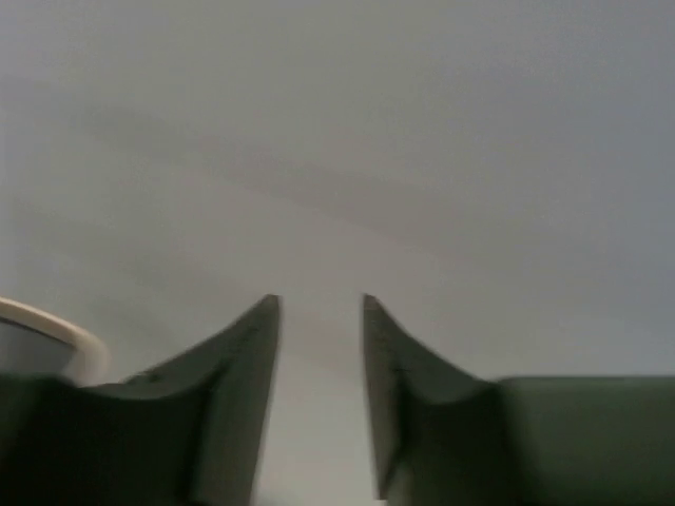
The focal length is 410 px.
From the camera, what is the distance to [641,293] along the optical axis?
34.8 cm

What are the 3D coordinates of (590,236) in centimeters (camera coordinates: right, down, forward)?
(21.7, -2.0, 35.2)

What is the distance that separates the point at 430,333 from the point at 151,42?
457 mm

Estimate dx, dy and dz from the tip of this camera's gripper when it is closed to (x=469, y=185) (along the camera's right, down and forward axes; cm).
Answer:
(12.8, -8.5, 23.0)

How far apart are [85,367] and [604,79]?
561 mm

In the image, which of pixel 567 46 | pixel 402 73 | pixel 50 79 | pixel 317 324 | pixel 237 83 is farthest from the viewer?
pixel 50 79

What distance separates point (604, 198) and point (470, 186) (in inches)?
4.26

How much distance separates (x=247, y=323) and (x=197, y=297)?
483mm

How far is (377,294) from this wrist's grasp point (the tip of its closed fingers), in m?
0.306

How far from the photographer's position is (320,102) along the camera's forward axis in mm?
411

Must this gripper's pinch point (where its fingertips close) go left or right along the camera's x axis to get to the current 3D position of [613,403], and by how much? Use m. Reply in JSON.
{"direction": "right", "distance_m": 0.028}

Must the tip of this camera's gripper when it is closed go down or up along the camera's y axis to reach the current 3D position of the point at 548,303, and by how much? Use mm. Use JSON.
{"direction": "down", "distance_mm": 24}

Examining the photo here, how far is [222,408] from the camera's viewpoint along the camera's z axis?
0.074 meters

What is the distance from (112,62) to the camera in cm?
50.4

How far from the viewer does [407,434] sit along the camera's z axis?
56 millimetres

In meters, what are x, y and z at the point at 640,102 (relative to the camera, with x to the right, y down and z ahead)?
(0.230, -0.119, 0.311)

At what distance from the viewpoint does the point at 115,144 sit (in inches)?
21.35

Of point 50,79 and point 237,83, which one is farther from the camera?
point 50,79

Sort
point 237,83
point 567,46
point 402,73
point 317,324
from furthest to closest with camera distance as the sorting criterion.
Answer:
1. point 317,324
2. point 237,83
3. point 402,73
4. point 567,46

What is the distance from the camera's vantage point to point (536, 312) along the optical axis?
0.390m

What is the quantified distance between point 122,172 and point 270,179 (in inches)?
9.22

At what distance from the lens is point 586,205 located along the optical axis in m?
0.346

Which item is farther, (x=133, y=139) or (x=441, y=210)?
(x=133, y=139)

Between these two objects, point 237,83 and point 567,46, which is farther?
point 237,83

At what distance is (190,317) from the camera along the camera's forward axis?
1.926 ft

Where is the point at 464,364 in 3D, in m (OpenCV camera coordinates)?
(0.133, 0.110, 0.432)

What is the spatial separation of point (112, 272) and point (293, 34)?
0.444 meters
